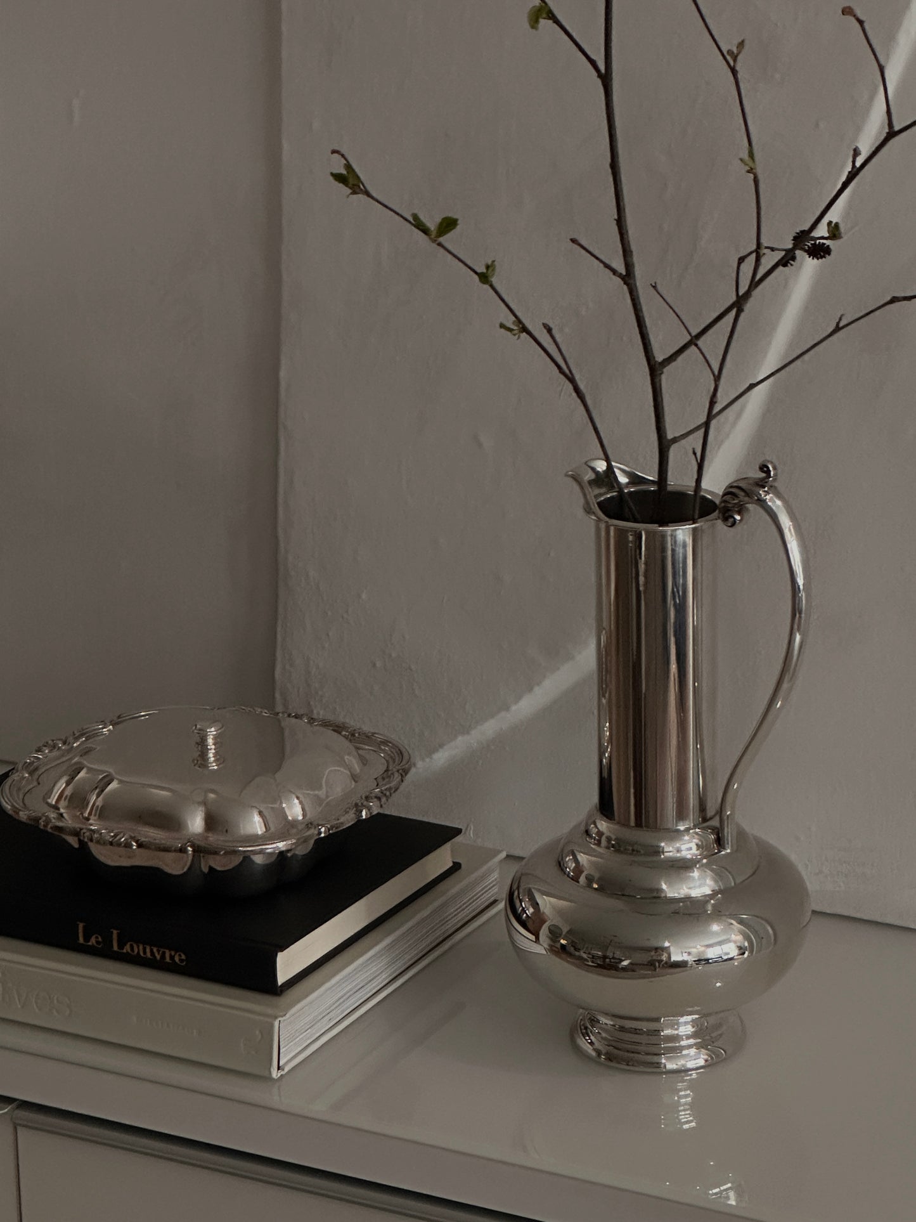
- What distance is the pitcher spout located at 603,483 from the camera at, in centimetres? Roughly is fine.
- 127 cm
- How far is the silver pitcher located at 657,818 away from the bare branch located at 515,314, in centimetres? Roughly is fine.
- 31 cm
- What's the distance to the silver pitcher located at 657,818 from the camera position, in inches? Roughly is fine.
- 49 in
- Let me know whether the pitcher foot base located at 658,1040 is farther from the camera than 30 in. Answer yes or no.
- yes
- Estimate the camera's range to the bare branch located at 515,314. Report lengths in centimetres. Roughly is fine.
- 131 cm
